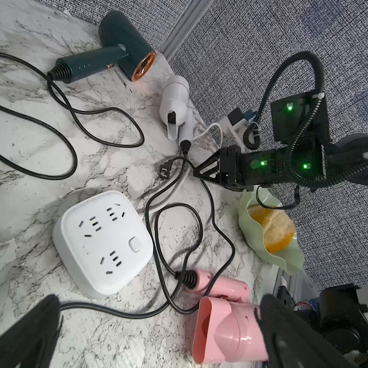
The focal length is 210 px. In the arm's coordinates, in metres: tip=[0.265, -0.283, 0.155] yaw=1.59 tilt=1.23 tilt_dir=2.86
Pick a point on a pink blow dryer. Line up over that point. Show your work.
Pink blow dryer: pixel (224, 330)
Where the gripper would land: (54, 330)
Offset right in the picture ≈ 0.184 m
Offset up in the picture ≈ 0.004 m
Picture right, in the arm's axes = (cos(yaw), sin(yaw)) = (cos(1.59), sin(1.59)) = (-0.019, 1.000)
Picture up, in the arm's axes = (-sin(yaw), cos(yaw)) = (-1.000, -0.019)
Move = offset right * picture right + offset up * picture up = 0.184 * (-0.019, 1.000) + 0.004 * (-1.000, -0.019) = (-0.007, 0.184) m
Goal = tip + move = (0.265, -0.283) + (-0.007, 0.184) = (0.258, -0.099) m
Length of the move = sqrt((-0.007)^2 + 0.184^2) = 0.184 m
Lined up to begin with (within 0.02 m)? 0.184 >= 0.02, so no
